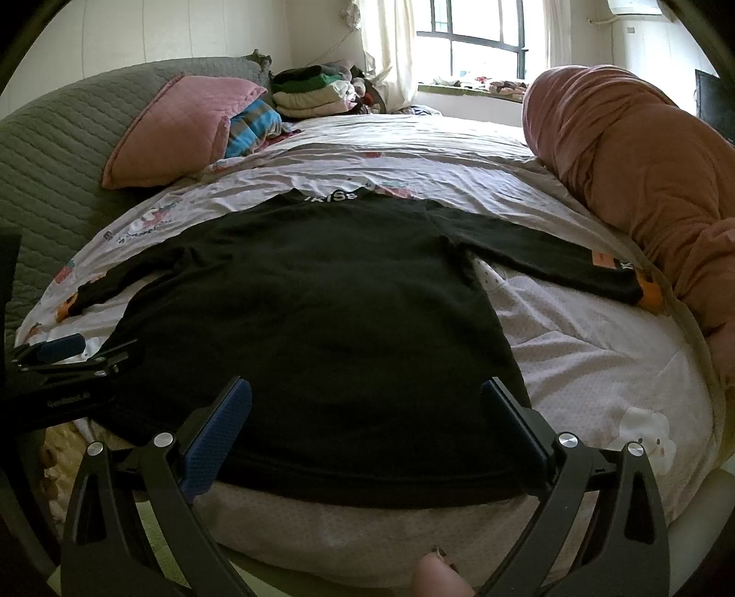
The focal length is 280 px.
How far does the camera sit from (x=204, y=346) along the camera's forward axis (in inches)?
9.14

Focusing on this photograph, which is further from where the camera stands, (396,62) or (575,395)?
(396,62)

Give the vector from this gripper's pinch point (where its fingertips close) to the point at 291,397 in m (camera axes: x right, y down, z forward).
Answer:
(-0.056, 0.034, 0.067)

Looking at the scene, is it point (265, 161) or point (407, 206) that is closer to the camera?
point (407, 206)

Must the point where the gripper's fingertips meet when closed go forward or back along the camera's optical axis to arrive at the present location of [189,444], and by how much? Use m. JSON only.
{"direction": "back", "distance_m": 0.064}

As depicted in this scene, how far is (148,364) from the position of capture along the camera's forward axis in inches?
8.33

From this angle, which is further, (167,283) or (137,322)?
(167,283)

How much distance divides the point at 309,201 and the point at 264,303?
10.34 inches

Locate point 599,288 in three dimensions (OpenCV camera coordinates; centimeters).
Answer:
(29.5, -1.7, 26.5)

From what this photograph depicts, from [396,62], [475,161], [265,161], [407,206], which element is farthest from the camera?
[396,62]

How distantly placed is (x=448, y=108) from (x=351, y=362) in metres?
2.933

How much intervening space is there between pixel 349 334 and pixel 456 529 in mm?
175

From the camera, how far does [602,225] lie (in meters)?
0.375

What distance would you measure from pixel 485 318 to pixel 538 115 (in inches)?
22.86

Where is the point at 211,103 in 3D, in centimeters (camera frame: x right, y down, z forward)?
(-51.8, -66.7, 66.7)

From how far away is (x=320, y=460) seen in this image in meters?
0.159

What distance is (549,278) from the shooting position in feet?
0.936

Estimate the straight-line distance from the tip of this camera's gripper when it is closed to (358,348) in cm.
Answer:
10.0

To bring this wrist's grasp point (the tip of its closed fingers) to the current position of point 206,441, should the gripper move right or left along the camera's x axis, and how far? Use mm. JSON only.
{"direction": "left", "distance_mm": 51}

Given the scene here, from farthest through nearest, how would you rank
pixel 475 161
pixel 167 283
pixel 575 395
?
pixel 475 161, pixel 167 283, pixel 575 395

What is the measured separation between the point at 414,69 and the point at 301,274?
2620 millimetres

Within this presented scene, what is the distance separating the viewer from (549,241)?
0.350m

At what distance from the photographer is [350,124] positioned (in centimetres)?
123.4

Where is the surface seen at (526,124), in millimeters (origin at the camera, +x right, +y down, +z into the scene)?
(412, -456, 529)

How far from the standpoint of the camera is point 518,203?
437 mm

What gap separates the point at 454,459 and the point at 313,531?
0.099 metres

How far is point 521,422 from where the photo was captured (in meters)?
0.077
